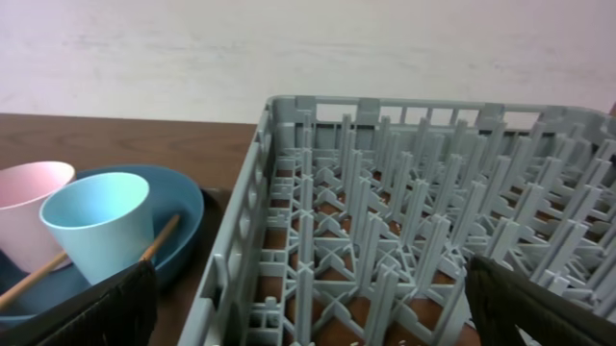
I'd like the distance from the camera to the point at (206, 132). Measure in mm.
583
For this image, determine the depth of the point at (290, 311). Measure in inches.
10
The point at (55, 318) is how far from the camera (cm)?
6
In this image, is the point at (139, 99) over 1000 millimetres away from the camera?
no
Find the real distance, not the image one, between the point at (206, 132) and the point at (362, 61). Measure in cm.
31
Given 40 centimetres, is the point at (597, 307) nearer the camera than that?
yes
